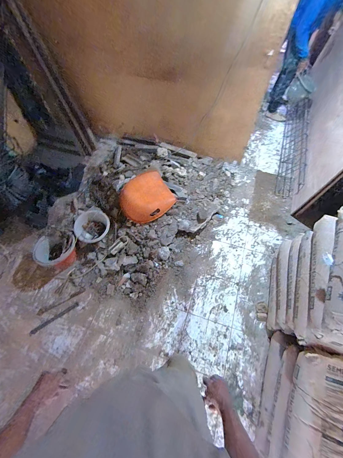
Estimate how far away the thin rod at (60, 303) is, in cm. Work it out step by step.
Edges: (36, 313), (85, 289)
Actual span ≈ 38.9 cm
Span in the image = √((85 - 36)² + (313 - 289)²) = 55 px
Focal length ≈ 200 px
Depth = focal length × actual span / span in the image = 200 × 38.9 / 55 = 141.5 cm
